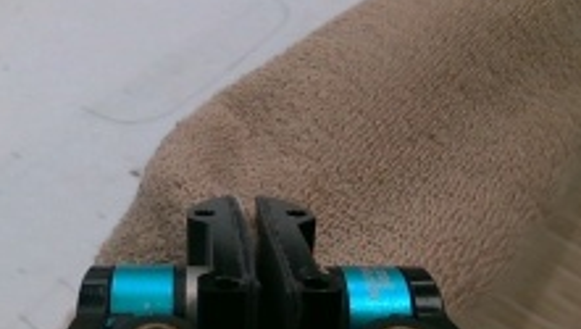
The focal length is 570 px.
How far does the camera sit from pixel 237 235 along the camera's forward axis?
0.097 meters

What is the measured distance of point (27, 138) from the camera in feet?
0.829

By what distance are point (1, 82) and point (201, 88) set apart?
0.342 feet

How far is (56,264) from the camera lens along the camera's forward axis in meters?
0.204

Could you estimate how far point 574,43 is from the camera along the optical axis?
0.702 ft

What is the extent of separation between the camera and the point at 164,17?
33.5 cm

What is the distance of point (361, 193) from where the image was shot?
0.158 metres

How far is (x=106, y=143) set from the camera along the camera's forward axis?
10.02 inches

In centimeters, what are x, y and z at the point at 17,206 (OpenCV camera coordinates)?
(-11.4, 1.7, 22.3)

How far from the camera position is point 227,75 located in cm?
29.9

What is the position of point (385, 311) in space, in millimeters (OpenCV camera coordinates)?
(13, 21, 83)

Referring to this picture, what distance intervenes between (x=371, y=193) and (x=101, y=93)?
0.173 m

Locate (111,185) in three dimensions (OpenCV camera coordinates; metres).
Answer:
(-0.076, 0.009, 0.236)

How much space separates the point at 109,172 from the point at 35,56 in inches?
4.09

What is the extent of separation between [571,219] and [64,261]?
19.8cm

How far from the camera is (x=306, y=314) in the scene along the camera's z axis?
0.260 ft
